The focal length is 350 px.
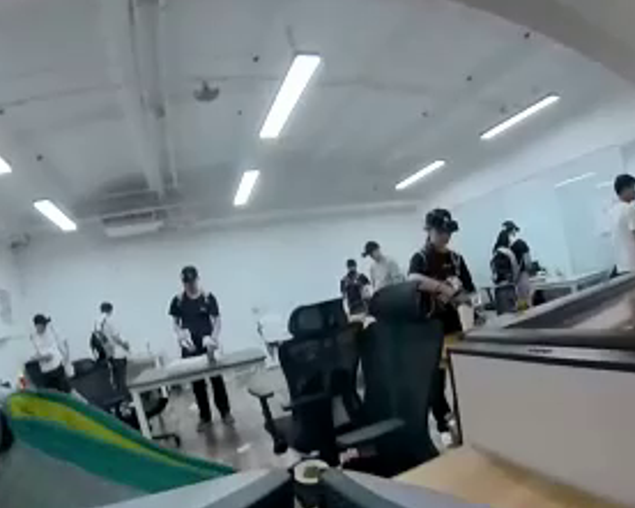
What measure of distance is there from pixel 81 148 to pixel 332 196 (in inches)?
157.42

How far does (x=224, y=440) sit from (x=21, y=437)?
3.45 meters

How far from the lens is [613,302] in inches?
45.94

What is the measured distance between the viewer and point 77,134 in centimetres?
350.4

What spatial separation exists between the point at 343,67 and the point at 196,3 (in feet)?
6.37

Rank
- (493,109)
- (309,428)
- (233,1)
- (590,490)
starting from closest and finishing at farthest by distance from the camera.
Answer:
(590,490), (309,428), (233,1), (493,109)

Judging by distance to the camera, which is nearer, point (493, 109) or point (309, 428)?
point (309, 428)

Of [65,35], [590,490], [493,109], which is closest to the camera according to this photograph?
[590,490]

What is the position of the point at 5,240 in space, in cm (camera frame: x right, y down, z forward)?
(-513.6, -40.5, 461.5)

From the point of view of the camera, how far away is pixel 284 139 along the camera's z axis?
17.494 ft

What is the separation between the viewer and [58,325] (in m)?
4.88

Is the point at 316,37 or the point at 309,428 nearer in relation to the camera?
the point at 309,428

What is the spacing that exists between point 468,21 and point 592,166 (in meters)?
2.66

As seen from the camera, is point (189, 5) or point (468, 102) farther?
point (468, 102)

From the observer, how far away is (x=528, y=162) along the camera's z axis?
16.688 feet

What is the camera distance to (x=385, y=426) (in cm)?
104.4

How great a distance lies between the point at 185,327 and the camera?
3647 millimetres

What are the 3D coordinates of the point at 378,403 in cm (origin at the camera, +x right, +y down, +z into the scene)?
(28.1, 66.6, 145.7)

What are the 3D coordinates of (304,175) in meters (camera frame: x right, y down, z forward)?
(-0.220, -1.405, 6.235)

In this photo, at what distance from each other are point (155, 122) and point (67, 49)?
1.47m

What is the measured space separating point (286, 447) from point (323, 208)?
189.19 inches

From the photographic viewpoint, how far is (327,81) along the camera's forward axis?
4.18 meters

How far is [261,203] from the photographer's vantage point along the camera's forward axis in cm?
603.4
